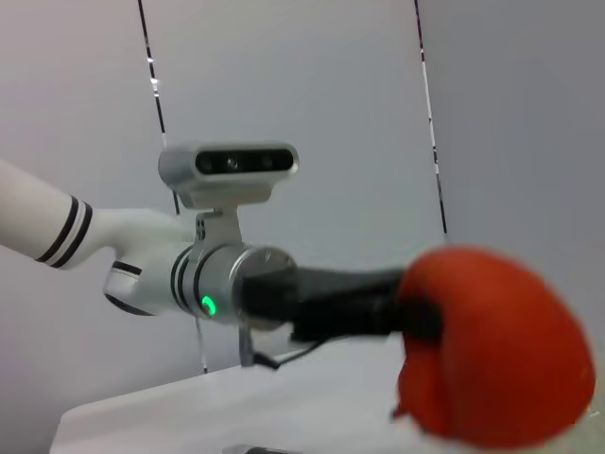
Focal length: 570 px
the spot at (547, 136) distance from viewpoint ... 660 millimetres
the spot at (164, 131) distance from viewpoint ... 808 millimetres
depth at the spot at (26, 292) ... 775 millimetres
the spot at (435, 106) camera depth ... 872 millimetres
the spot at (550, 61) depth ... 636 millimetres
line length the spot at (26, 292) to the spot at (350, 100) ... 527 millimetres
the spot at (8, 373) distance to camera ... 774 millimetres
